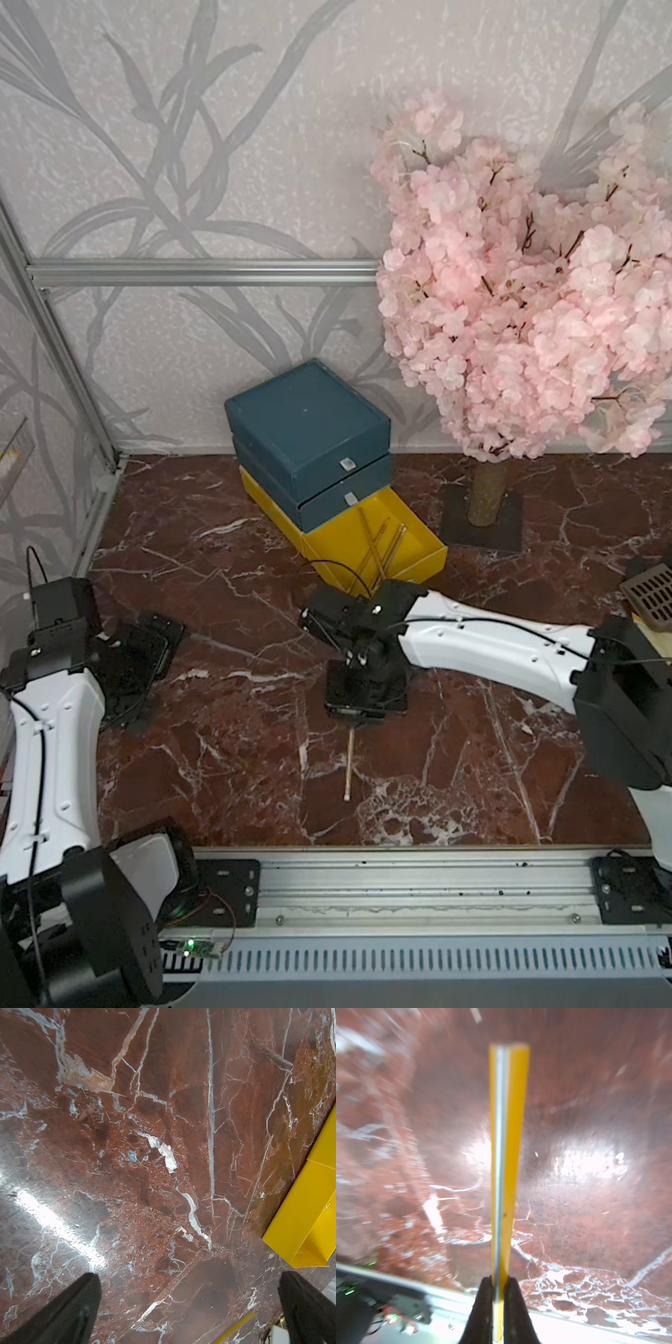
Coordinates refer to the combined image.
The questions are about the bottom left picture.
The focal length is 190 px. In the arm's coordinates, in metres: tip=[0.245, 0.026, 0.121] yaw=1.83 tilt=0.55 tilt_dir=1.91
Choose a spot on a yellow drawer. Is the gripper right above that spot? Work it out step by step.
Yellow drawer: pixel (311, 1217)
Going straight down, the gripper lands at: (128, 1187)
Offset right in the image ~ 0.257 m
Offset up in the image ~ -0.094 m
Image right, in the arm's axes = (cos(yaw), sin(yaw)) = (cos(1.83), sin(1.83)) = (-0.256, 0.967)
Image up, in the arm's axes = (-sin(yaw), cos(yaw)) = (-0.967, -0.256)
Move = offset right * image right + offset up * image up = 0.257 * (-0.256, 0.967) + (-0.094) * (-0.967, -0.256) = (0.025, 0.273) m
Goal = tip + move = (0.245, 0.026) + (0.025, 0.273) = (0.270, 0.299) m
Length of the move = sqrt(0.025**2 + 0.273**2) = 0.274 m
Lined up (within 0.02 m)? 0.274 >= 0.02, so no
